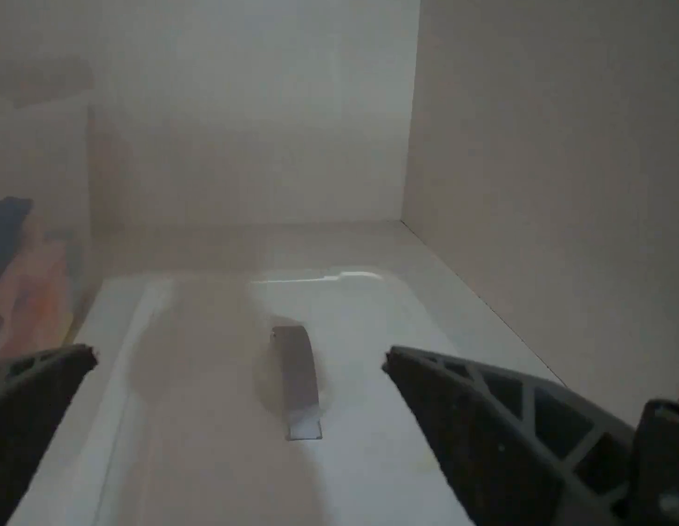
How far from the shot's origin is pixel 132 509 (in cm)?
24.6

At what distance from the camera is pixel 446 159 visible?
0.606 m

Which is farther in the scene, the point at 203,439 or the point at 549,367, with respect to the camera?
the point at 549,367

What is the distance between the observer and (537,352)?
44.8 centimetres

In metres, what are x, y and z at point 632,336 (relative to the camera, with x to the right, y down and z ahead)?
(0.212, 0.054, 0.336)

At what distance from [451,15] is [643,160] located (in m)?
0.343

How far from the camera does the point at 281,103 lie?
2.114 ft

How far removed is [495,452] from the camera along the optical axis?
7.9 centimetres

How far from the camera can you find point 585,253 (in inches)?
14.97

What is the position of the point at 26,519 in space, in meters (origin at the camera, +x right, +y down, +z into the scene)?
(-0.185, 0.163, 0.235)

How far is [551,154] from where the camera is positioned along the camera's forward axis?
1.345ft

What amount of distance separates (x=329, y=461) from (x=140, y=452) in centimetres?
12.5

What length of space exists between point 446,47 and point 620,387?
437mm

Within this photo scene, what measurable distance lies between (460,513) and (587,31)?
1.163 ft

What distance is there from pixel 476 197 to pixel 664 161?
0.252 m

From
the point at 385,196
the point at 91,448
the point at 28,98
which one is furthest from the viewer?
the point at 385,196

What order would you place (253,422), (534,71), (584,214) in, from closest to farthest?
(253,422), (584,214), (534,71)

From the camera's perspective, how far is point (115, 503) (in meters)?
0.247

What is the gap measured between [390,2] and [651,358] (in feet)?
1.784

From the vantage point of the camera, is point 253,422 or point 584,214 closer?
point 253,422

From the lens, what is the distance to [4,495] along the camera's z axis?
66 millimetres

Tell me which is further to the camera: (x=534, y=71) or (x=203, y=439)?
(x=534, y=71)

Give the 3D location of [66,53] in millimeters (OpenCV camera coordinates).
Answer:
(-373, -293, 540)
